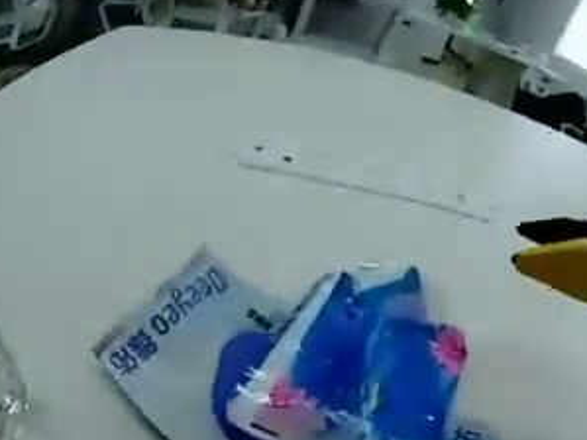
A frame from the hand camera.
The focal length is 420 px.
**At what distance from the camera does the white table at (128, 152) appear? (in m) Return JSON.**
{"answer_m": 0.413}

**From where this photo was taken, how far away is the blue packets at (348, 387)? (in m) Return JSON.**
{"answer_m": 0.190}

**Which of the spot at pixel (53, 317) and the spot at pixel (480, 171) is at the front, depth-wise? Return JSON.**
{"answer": "spot at pixel (53, 317)"}

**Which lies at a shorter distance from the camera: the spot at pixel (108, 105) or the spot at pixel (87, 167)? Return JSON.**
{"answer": "spot at pixel (87, 167)"}

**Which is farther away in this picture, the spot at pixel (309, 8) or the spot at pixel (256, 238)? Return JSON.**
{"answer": "spot at pixel (309, 8)"}

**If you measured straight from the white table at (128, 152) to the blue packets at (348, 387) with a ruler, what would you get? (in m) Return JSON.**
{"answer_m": 0.340}

